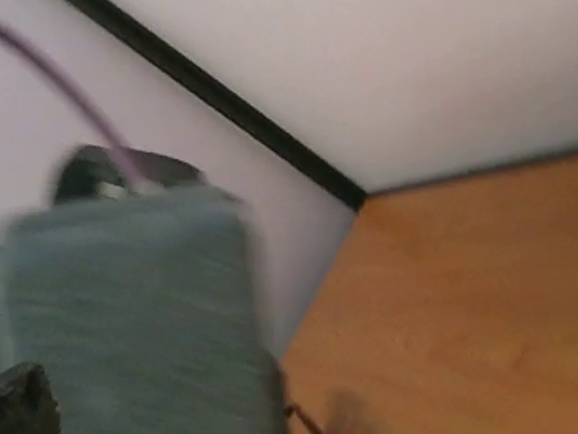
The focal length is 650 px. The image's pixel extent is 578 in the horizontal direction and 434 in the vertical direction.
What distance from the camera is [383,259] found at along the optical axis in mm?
791

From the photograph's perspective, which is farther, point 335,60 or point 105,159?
point 335,60

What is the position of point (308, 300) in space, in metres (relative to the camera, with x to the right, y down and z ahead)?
(0.031, 0.122, 0.972)

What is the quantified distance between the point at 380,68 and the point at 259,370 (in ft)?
1.780

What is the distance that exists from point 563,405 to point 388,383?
0.219 m

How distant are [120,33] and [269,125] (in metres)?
0.236

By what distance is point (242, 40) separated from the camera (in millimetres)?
777

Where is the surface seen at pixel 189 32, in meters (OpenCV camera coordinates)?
(-0.126, -0.237, 0.835)

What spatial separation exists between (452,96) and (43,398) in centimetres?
60.1

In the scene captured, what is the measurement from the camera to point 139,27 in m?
0.888

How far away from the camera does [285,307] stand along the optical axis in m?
0.957

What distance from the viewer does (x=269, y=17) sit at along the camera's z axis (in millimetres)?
699

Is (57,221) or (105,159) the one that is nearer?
(57,221)

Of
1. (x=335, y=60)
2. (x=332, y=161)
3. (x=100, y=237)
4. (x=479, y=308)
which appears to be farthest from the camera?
(x=332, y=161)

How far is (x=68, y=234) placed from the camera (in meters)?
0.155

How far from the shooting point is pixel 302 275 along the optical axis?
970mm

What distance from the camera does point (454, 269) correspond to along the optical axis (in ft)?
2.119

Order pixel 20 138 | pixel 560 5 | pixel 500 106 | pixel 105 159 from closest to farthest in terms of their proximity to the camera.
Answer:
pixel 105 159
pixel 560 5
pixel 500 106
pixel 20 138

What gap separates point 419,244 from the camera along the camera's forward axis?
73.4 centimetres

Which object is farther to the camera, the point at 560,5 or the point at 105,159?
the point at 560,5

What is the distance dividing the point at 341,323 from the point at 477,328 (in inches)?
9.71

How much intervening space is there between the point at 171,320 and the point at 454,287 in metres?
0.503

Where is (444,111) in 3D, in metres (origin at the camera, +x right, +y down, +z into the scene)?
(0.168, -0.113, 0.681)
